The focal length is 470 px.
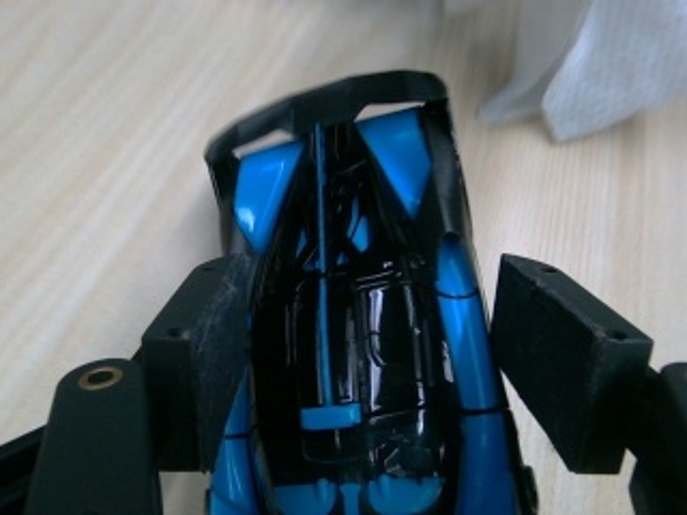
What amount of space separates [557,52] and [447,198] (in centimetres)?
11.6

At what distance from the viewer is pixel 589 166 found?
0.184 metres

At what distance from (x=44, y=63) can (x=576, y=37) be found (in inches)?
7.92

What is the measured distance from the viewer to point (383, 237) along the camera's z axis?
0.092 metres

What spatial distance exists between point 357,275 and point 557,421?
42 millimetres

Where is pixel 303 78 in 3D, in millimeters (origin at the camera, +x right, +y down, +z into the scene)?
(-16, -74, 192)

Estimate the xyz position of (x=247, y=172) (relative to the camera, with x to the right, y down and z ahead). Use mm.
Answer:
(-21, -18, 101)

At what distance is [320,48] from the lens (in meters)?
0.201

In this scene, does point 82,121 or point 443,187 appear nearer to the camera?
point 443,187

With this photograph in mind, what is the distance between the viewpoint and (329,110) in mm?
99

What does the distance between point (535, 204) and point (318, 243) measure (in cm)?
11.0

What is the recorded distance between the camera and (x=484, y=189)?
0.567ft

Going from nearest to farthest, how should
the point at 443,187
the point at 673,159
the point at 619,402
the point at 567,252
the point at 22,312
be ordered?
the point at 619,402 → the point at 443,187 → the point at 22,312 → the point at 567,252 → the point at 673,159

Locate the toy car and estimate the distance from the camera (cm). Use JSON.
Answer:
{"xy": [355, 322], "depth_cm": 8.8}

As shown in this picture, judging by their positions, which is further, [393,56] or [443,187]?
[393,56]

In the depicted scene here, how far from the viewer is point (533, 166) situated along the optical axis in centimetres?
18.1

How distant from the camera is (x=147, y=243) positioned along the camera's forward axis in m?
0.148

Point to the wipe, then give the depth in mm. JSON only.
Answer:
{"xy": [627, 59], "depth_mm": 164}

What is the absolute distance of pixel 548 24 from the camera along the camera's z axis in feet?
0.580
